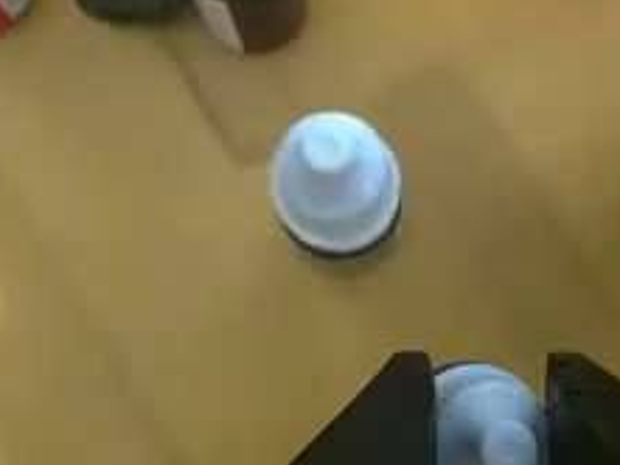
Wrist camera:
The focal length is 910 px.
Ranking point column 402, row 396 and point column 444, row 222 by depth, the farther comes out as point column 444, row 222.
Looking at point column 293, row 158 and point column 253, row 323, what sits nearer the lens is point column 293, row 158.
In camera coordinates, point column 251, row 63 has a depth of 6.4 inches.
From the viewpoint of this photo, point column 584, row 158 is 6.2 inches away.
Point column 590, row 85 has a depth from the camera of 6.2 inches.
